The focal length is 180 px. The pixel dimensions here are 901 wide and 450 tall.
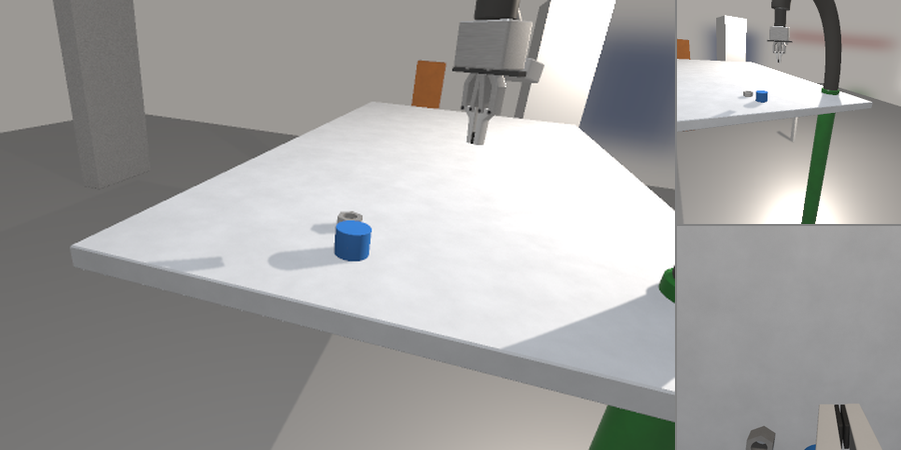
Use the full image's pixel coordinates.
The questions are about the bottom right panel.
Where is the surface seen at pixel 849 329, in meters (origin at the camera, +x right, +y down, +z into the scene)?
(0.071, -0.011, 0.202)

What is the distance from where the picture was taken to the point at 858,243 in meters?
0.181

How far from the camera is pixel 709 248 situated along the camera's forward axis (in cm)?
20.1

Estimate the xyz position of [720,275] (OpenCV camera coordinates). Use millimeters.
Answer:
(-70, -67, 206)

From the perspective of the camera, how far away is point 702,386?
0.238m

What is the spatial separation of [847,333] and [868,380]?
6.8 cm

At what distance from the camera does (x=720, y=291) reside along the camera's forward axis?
0.688ft

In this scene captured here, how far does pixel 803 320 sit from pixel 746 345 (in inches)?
2.88

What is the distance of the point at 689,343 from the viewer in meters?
0.227

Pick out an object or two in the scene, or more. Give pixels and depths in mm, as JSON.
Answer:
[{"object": "nut", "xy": [760, 435], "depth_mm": 227}]

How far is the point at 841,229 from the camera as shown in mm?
180

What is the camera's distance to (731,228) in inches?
7.62

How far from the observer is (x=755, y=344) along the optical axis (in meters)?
0.219
